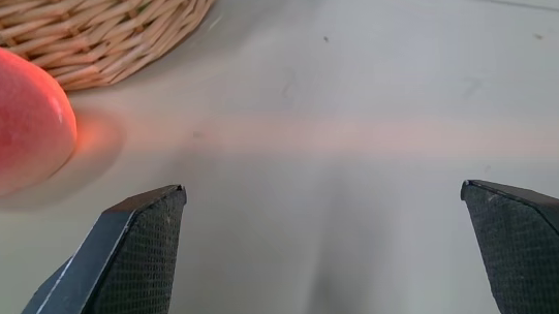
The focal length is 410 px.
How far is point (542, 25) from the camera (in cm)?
26.3
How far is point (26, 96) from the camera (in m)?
0.170
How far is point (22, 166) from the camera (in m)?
0.174
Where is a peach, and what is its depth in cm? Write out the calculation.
Pixel: (18, 116)
Edges: (19, 57), (19, 188)
Apparent size = 188 − 57 = 131 px
True size ≈ 5.7 cm
Depth = focal length × true size / apparent size = 410 × 5.7 / 131 = 17.8 cm
